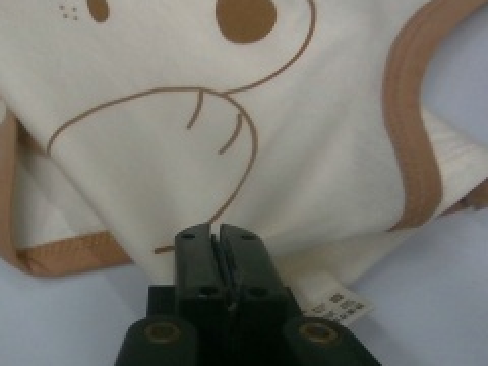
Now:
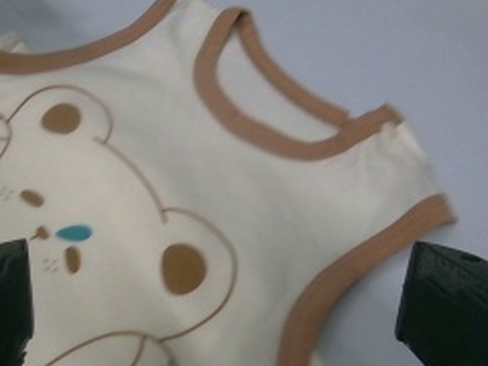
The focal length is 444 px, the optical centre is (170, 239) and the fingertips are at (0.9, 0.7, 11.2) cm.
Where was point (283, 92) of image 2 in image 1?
out of view
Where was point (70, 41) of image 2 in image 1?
out of view
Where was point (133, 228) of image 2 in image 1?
out of view
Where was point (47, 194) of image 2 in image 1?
out of view
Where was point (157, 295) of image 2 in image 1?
[216, 45]
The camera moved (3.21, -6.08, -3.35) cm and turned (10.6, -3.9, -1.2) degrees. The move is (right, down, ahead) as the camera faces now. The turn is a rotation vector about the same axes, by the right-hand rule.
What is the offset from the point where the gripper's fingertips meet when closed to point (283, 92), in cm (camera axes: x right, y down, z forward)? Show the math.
Match in image 1: out of view, so can't triangulate
Depth ≈ 24.2 cm
Right of the camera = (x - centre x) × depth / focal length = (283 - 170) × 24.2 / 444 = 6.2 cm
Down from the camera = (y - centre y) × depth / focal length = (92 - 239) × 24.2 / 444 = -8.0 cm
From the fingertips = (right, down, depth) - fingertips = (6.2, -8.0, 24.2) - (0.9, 0.7, 11.2) = (5.3, -8.7, 13.0) cm
Would the fingertips close on that exact spot? no
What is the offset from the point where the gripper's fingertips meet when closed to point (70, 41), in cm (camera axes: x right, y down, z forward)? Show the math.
Match in image 1: out of view, so can't triangulate
Depth ≈ 27.9 cm
Right of the camera = (x - centre x) × depth / focal length = (70 - 170) × 27.9 / 444 = -6.3 cm
Down from the camera = (y - centre y) × depth / focal length = (41 - 239) × 27.9 / 444 = -12.4 cm
From the fingertips = (right, down, depth) - fingertips = (-6.3, -12.4, 27.9) - (0.9, 0.7, 11.2) = (-7.2, -13.1, 16.7) cm
Would the fingertips close on that exact spot? no
